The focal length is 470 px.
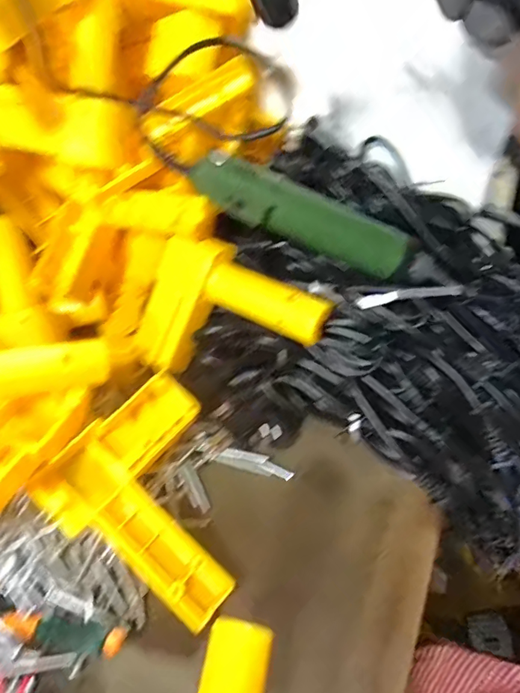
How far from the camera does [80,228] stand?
1.379ft

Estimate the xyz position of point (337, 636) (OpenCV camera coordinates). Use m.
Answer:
(0.049, 0.183, 0.296)

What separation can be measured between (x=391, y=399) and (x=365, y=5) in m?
0.320

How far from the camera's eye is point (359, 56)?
1.338 ft

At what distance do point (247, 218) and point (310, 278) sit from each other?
82mm

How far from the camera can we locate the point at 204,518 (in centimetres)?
34.3

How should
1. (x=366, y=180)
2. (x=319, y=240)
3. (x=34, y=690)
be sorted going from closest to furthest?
(x=34, y=690)
(x=319, y=240)
(x=366, y=180)

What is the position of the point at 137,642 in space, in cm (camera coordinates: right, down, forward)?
(-7.7, 18.5, 29.3)

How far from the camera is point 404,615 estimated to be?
0.304 m

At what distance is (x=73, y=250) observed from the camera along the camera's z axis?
419 millimetres

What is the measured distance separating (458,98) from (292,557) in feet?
1.284

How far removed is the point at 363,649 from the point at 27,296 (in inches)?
14.12

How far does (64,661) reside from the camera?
0.915 ft

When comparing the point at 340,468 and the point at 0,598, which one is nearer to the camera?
the point at 0,598

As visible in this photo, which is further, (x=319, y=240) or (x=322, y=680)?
(x=319, y=240)

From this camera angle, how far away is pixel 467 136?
16.33 inches

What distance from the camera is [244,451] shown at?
37.3 cm

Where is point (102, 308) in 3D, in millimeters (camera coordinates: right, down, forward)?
(-142, -35, 423)

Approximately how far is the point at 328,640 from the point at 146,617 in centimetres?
11.7

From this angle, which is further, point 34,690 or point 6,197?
point 6,197

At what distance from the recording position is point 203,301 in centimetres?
37.8

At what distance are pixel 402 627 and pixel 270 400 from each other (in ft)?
0.570

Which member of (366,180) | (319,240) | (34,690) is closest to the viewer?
(34,690)
